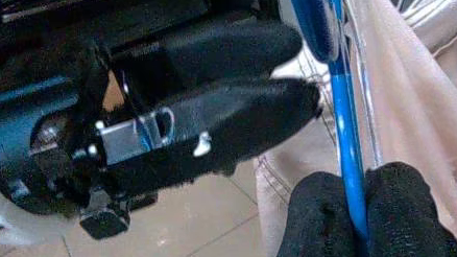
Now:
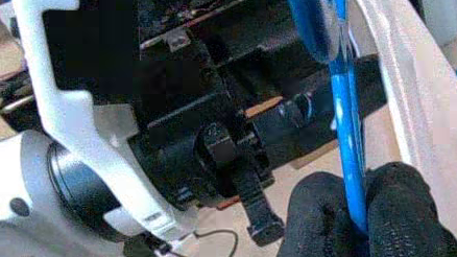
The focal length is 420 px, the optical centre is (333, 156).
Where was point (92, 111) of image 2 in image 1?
out of view
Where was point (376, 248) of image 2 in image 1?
on the gripper
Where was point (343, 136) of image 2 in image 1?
moved
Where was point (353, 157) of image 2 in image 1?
moved
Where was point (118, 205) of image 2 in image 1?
out of view
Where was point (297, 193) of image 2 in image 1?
on the gripper
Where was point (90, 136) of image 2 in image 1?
out of view
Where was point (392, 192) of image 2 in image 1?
on the gripper
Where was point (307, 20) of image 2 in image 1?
on the gripper
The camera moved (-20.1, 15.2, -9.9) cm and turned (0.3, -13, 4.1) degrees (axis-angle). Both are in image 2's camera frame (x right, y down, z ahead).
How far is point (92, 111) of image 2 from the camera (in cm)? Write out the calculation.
In image 1: out of view, so can't triangulate
Estimated depth ≈ 11.6 cm
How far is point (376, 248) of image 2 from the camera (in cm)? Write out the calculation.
In image 1: it moves with the camera, so can't triangulate
Estimated depth ≈ 6.9 cm
